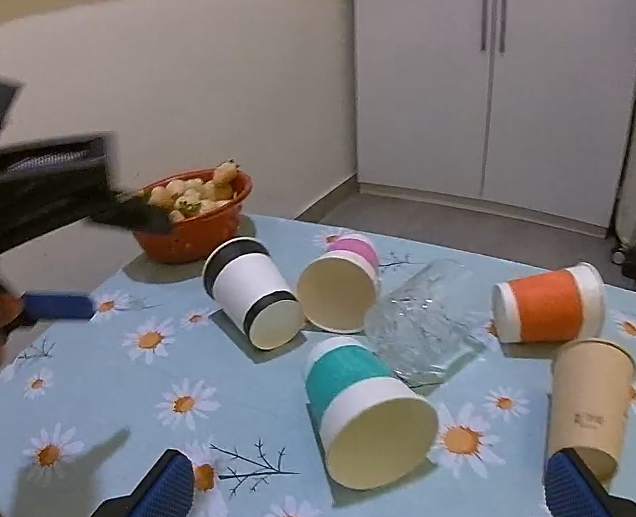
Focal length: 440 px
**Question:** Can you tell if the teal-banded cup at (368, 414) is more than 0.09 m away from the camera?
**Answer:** Yes

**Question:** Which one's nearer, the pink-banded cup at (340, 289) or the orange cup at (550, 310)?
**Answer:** The orange cup

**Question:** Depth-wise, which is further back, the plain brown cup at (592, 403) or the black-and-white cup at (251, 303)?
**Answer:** The black-and-white cup

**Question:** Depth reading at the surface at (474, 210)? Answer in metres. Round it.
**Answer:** 1.64 m

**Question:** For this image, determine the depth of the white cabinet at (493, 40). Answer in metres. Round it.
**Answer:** 1.29 m

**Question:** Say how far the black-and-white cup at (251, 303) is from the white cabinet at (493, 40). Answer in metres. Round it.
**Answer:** 1.39 m

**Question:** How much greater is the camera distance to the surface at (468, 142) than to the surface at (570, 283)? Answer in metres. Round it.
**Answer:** 1.19 m

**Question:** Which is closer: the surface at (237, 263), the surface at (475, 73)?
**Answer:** The surface at (237, 263)

